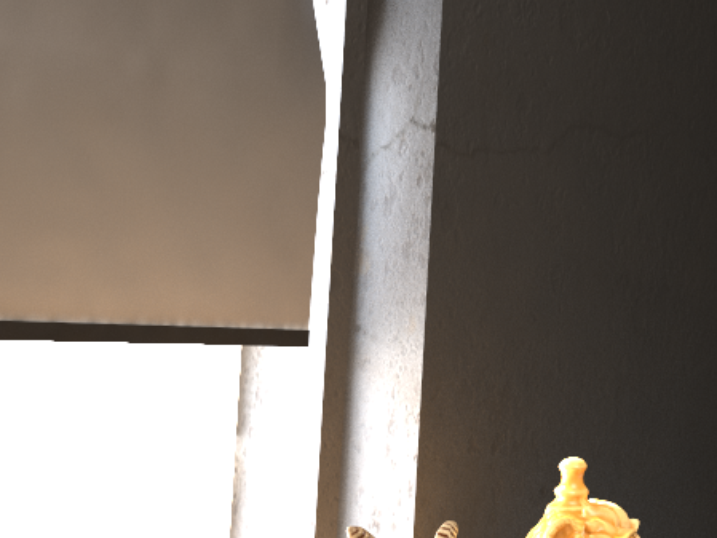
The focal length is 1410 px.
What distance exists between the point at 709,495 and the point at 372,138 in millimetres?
1018

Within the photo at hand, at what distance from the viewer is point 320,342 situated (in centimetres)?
255

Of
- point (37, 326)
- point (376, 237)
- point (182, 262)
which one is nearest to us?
point (37, 326)

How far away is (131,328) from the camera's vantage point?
2.31m

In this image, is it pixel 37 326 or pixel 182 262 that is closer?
pixel 37 326

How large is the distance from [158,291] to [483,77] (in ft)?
2.20

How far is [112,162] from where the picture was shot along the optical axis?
227 cm

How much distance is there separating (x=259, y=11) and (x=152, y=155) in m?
0.33

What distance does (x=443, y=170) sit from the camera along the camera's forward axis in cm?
241

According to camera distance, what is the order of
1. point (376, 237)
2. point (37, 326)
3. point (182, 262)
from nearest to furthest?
point (37, 326)
point (182, 262)
point (376, 237)

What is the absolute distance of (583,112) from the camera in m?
2.60

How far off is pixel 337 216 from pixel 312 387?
31cm

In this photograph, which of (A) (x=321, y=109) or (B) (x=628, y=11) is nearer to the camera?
(A) (x=321, y=109)

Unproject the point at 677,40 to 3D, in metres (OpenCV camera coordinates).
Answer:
(0.63, -0.45, 2.76)

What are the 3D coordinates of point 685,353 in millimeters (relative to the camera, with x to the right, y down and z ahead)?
(650, 168, 2789)

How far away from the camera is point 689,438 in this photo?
9.18 ft

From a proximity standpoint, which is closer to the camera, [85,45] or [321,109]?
[85,45]

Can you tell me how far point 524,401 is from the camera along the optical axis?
2531 millimetres

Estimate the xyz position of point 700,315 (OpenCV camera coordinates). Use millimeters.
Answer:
(685, 93, 2812)

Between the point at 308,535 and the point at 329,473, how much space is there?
115mm

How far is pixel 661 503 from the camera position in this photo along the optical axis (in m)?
2.75

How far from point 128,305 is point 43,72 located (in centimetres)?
40

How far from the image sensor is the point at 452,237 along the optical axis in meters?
2.42
